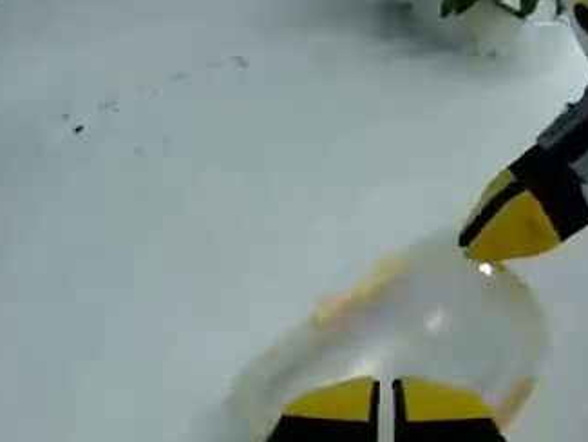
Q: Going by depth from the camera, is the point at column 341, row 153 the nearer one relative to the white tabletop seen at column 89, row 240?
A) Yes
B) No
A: B
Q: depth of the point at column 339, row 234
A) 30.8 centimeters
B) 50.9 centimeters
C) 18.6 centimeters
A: A
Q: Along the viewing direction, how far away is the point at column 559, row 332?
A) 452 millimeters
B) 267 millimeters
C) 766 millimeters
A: B
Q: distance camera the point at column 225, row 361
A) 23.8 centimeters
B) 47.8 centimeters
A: A
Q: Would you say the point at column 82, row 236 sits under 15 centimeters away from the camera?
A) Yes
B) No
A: B
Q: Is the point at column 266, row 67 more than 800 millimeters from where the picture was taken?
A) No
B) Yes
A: A
